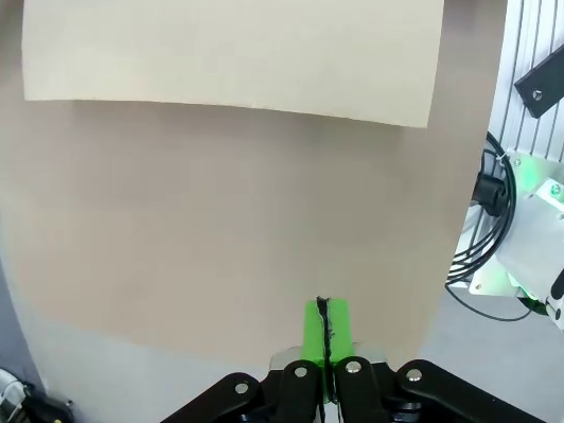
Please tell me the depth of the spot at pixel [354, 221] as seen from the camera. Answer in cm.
39.7
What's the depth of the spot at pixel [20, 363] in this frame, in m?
1.866
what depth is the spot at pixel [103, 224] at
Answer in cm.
42.7
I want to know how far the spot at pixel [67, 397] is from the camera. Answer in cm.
187.4
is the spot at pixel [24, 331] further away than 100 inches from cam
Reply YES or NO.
NO
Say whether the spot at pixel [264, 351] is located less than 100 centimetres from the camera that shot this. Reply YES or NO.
YES
